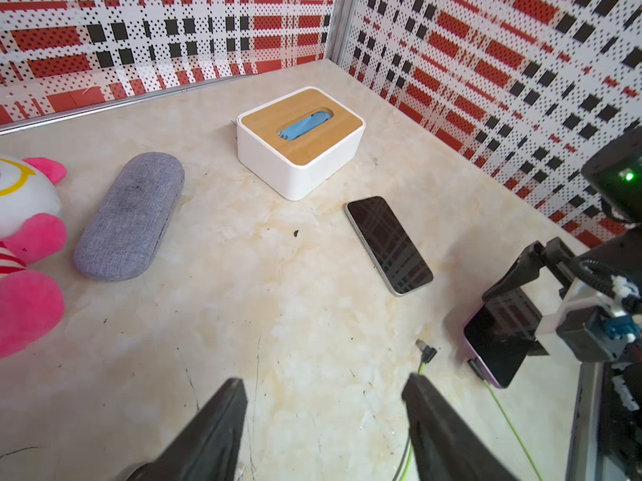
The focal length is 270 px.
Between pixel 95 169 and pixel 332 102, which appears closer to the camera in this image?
pixel 95 169

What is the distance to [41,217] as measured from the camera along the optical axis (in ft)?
0.761

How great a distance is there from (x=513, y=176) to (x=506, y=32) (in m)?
0.262

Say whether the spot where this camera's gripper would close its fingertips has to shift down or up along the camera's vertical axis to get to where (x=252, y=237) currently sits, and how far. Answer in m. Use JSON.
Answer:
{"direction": "up", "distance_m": 0.053}

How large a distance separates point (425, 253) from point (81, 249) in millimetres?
403

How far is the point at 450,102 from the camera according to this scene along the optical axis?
1.985 feet

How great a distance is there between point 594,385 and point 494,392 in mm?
147

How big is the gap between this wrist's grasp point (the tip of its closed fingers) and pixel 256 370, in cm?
19.0

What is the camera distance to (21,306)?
0.200m

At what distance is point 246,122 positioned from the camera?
14.47 inches

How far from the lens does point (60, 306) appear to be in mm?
220

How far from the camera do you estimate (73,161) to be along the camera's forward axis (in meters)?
0.345

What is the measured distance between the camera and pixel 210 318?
278 mm

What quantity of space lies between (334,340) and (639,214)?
299 mm

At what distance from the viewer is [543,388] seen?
1.052 feet

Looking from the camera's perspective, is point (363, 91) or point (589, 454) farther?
point (363, 91)

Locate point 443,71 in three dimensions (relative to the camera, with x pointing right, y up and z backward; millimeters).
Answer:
(268, 347, -585)

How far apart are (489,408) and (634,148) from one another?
0.268 m

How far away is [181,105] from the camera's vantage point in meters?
0.454

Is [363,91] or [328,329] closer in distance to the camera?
[328,329]

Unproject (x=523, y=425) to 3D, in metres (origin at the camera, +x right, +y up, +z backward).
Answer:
(0.220, -0.188, -0.292)

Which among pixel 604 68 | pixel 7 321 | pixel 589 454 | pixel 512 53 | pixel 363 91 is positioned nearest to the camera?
pixel 7 321

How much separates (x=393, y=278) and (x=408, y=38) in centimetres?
54.3

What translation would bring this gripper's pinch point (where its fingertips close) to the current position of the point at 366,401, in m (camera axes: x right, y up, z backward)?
(0.044, -0.100, -0.174)

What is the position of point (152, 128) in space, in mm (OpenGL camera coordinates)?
(-253, 159, -410)

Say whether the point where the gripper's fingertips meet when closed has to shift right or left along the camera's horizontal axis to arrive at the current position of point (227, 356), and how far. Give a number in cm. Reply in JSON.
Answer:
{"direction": "left", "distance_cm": 9.1}

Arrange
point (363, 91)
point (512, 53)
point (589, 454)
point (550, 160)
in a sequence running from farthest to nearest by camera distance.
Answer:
point (363, 91)
point (550, 160)
point (512, 53)
point (589, 454)
